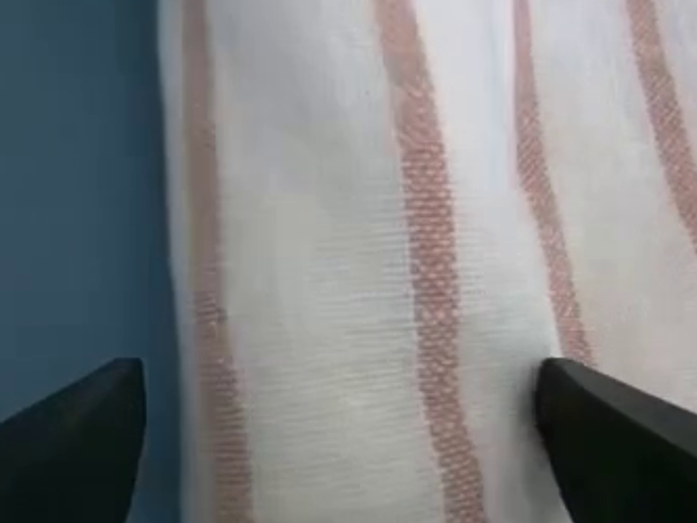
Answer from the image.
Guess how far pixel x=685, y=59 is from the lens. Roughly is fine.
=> About 15 centimeters from the camera.
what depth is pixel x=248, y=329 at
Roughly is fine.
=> 11 centimeters, roughly.
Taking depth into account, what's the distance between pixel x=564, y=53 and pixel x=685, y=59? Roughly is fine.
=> My estimate is 3 centimeters.
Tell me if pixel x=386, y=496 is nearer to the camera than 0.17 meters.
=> yes
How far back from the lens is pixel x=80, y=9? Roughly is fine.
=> Maybe 13 centimeters.
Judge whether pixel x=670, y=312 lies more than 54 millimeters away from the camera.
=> yes
